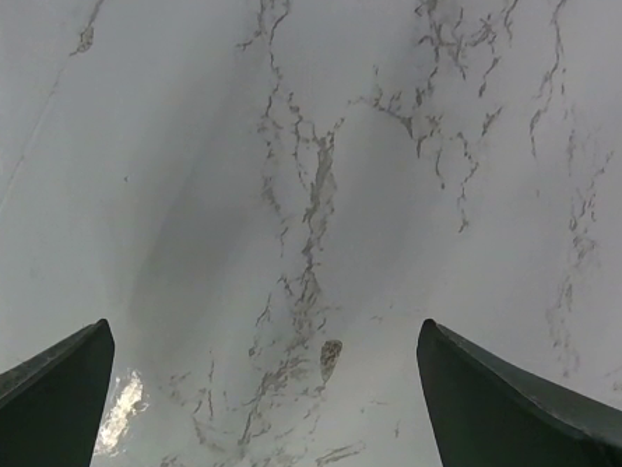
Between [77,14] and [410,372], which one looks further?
[410,372]

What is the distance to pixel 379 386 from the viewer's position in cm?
19.2

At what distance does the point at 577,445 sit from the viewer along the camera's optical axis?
0.075 metres

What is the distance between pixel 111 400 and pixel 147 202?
2.59 inches

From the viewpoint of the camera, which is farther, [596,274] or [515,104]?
[596,274]

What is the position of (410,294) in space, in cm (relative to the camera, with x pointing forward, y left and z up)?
(18.6, -3.3, -2.1)

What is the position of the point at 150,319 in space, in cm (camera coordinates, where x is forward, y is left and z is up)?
(16.6, 5.0, -2.7)

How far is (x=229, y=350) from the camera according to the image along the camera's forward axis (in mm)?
175

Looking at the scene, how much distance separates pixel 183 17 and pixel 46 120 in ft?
0.154

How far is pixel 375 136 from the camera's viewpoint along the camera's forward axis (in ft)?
0.559

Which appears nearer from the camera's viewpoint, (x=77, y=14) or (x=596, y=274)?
(x=77, y=14)

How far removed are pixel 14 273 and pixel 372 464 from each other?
14.0cm

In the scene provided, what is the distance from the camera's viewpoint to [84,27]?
14.4cm

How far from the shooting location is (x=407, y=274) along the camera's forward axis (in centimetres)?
18.4

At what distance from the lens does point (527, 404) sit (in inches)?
3.57

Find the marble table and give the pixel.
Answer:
(273, 95)

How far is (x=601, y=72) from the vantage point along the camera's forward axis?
0.606 ft

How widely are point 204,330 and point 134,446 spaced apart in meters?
0.047
